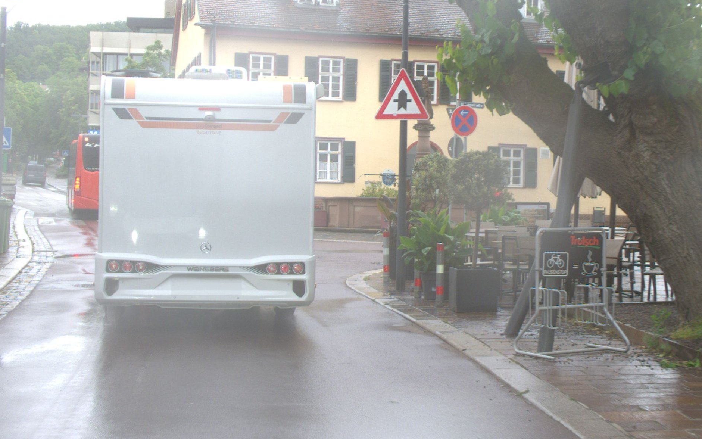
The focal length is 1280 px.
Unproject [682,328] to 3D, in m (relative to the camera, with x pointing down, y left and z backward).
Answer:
(1.03, -3.14, -12.13)

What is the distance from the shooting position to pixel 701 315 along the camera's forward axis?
11.7 metres

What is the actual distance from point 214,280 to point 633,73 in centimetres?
455

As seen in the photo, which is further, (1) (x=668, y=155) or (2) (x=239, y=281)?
(2) (x=239, y=281)

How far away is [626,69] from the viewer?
10.9 metres

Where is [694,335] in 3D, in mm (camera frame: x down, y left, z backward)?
(1042, -3104, -11550)

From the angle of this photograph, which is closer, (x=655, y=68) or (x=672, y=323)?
(x=655, y=68)

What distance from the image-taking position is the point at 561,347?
11572mm

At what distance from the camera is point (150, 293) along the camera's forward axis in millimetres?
12600

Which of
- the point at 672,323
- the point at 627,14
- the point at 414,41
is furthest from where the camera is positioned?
the point at 414,41

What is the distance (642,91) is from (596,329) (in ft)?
10.6

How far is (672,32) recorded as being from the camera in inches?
429

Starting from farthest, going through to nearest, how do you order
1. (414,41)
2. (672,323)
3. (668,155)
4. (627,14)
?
(414,41) > (672,323) > (668,155) > (627,14)

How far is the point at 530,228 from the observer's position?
2030 cm

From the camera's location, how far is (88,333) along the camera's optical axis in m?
12.6

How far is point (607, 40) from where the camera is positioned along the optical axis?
35.6 feet

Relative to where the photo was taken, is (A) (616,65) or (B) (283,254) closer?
(A) (616,65)

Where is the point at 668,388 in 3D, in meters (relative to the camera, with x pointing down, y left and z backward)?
(1.29, -2.43, -9.78)

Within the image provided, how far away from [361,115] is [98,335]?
36181 mm

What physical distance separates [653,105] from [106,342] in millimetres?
5634

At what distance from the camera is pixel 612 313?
554 inches

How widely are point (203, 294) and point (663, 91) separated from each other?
4.83 m

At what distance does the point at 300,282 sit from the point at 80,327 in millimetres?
2770
